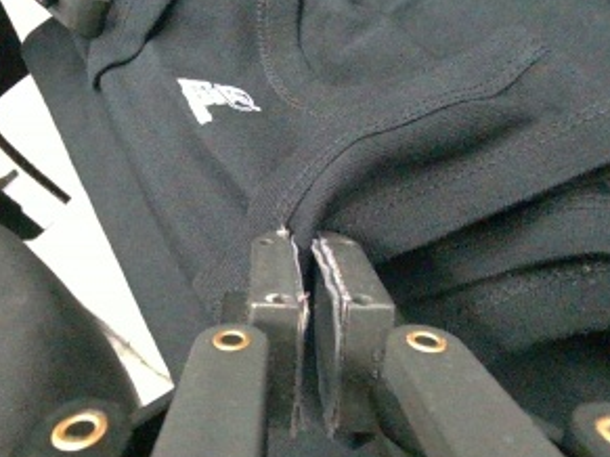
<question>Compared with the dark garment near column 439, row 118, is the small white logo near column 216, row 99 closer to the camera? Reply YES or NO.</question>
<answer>NO.</answer>
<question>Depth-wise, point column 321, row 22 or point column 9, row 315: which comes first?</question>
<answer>Point column 321, row 22.</answer>
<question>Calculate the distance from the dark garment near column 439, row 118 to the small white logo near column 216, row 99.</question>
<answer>About 9.1 centimetres.</answer>
